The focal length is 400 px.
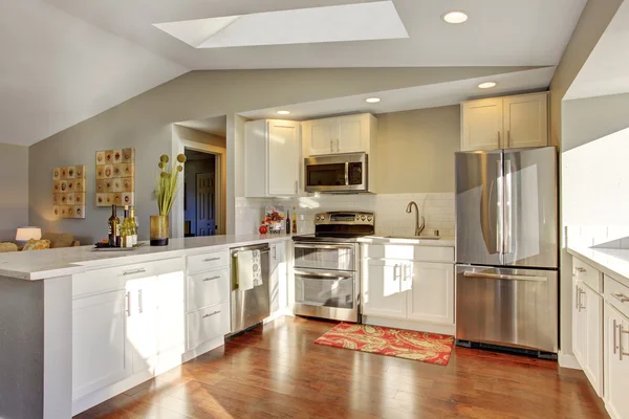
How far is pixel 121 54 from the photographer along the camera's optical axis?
4.12m

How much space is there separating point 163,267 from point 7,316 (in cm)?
86

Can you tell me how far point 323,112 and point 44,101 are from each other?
138 inches

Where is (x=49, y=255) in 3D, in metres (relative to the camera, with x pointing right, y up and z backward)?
(-1.61, -0.28, -2.41)

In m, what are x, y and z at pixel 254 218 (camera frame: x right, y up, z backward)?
(-0.71, -0.10, -4.66)

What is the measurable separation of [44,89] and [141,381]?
150 inches

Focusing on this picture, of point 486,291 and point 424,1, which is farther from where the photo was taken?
point 486,291

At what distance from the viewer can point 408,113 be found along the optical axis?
4.27 meters

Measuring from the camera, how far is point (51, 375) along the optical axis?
1.90 metres

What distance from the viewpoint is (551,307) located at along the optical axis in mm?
2998

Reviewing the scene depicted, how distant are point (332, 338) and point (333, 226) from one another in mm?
1401

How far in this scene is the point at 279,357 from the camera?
119 inches

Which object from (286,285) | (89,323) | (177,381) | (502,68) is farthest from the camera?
(286,285)

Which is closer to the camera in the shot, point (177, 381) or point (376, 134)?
point (177, 381)

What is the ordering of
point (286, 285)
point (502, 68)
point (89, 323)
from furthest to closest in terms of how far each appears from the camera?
point (286, 285)
point (502, 68)
point (89, 323)

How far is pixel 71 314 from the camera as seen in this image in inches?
78.5

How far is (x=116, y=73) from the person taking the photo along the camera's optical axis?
14.8 ft

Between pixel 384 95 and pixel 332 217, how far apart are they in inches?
58.5

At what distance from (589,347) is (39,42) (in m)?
5.00

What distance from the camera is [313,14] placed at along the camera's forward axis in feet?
9.67

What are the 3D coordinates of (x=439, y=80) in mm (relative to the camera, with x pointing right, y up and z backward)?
(1044, 1079, -3307)

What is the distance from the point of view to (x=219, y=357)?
9.91ft

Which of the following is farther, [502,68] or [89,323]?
[502,68]
